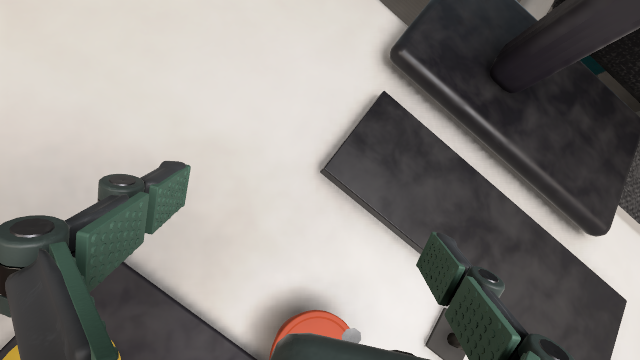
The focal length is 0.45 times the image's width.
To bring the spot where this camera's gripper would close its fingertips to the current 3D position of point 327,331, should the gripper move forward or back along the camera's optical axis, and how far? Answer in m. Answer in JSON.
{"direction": "forward", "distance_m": 0.135}

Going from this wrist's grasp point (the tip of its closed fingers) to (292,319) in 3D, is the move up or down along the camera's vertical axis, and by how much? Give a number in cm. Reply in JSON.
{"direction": "down", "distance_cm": 11.7}

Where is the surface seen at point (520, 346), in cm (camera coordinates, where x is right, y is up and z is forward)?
(7.2, -6.0, 10.8)

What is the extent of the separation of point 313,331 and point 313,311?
1.9 cm

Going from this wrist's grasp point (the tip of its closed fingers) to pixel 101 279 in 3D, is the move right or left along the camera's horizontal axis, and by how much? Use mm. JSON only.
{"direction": "left", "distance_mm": 69}

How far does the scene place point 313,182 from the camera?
392mm

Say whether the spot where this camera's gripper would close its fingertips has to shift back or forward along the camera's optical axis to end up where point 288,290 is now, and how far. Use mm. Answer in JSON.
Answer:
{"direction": "forward", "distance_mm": 186}

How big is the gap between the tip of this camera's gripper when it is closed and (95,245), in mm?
100

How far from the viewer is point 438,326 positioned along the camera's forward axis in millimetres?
390

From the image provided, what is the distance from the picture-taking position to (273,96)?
40.2 centimetres

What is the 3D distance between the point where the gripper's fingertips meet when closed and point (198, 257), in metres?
0.223

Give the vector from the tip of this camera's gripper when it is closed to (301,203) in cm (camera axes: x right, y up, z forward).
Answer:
(-1.8, -0.8, 21.2)

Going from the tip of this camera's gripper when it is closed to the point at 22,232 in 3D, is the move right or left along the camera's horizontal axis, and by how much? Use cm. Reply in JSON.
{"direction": "left", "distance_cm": 7.5}

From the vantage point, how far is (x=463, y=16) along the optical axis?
0.463m

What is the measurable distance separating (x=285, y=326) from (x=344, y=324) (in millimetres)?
61

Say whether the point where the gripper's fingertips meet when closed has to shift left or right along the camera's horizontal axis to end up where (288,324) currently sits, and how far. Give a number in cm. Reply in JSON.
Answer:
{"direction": "left", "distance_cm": 2.6}

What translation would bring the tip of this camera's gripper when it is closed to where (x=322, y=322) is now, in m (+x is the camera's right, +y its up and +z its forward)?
(0.008, -0.123, 0.136)

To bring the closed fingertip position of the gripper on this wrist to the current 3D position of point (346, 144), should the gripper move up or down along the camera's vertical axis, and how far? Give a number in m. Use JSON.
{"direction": "up", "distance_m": 0.068}

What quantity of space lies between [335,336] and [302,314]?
0.042 metres

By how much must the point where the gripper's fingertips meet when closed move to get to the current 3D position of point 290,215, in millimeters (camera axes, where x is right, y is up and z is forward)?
(-32, -23, 205)
